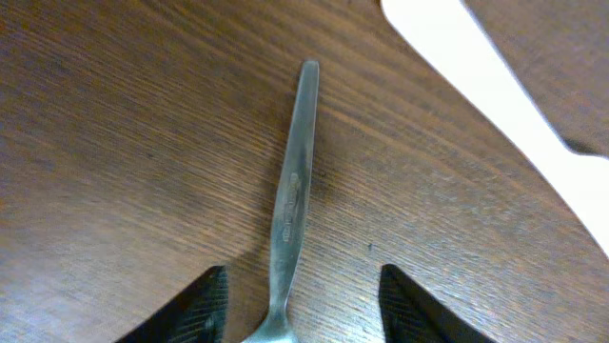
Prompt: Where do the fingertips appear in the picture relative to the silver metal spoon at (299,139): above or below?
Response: below

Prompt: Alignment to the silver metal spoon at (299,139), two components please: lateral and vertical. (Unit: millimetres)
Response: left: 2 mm, then up: 32 mm

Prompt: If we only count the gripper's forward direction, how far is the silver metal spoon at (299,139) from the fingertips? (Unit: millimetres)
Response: around 39 mm

